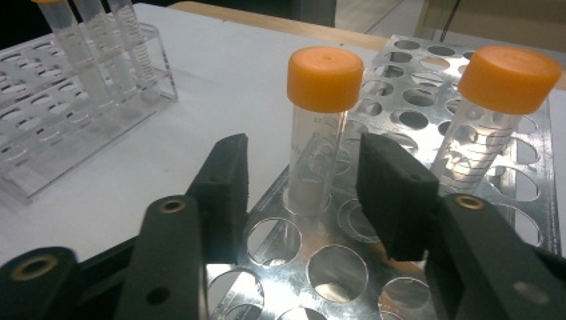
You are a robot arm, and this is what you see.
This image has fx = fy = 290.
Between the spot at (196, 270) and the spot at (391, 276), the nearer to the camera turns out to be the spot at (196, 270).
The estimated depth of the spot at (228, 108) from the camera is 11.4 inches.
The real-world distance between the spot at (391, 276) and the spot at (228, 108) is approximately 9.2 inches.
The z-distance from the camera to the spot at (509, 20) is 44.9 inches.
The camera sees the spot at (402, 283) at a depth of 3.3 inches.
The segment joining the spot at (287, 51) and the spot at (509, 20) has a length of 48.8 inches.
